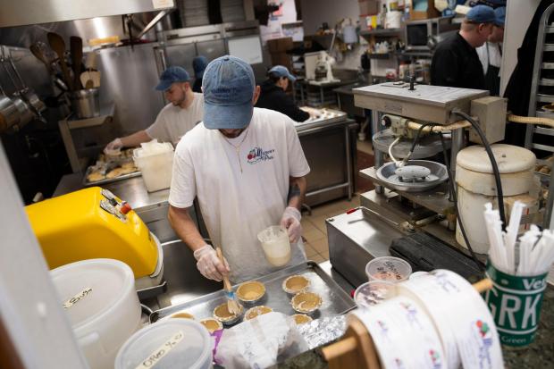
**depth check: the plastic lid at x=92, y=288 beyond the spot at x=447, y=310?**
yes

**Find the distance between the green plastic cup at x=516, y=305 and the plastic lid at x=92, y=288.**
1.09 m

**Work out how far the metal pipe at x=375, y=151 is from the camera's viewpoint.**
2.05 m

